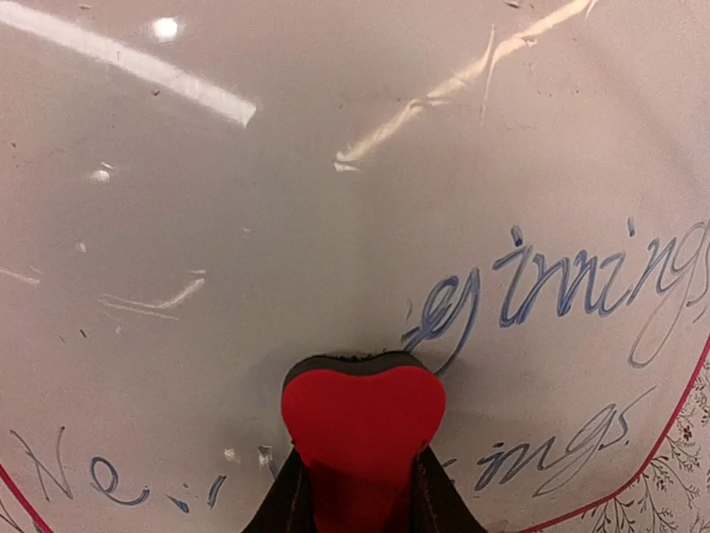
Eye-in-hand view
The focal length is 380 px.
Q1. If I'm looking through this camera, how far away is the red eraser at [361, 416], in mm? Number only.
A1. 81

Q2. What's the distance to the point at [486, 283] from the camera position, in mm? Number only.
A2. 97

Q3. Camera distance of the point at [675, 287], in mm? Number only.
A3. 114

